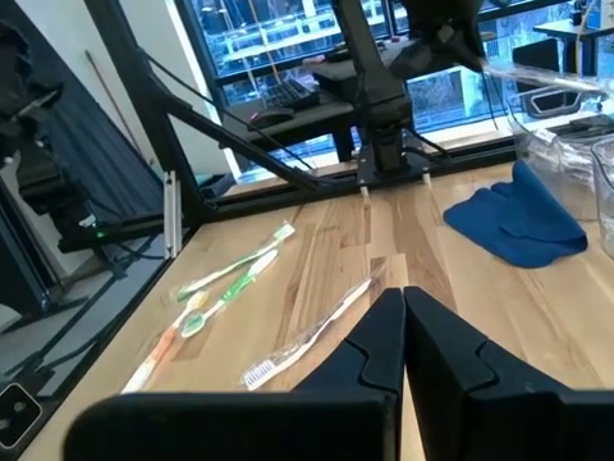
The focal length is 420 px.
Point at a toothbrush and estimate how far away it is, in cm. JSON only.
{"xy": [195, 324], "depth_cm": 47.4}
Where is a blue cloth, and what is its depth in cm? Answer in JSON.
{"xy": [512, 218], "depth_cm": 52.4}
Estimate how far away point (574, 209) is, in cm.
51.3
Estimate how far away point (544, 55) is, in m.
2.900
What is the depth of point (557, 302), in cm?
38.3
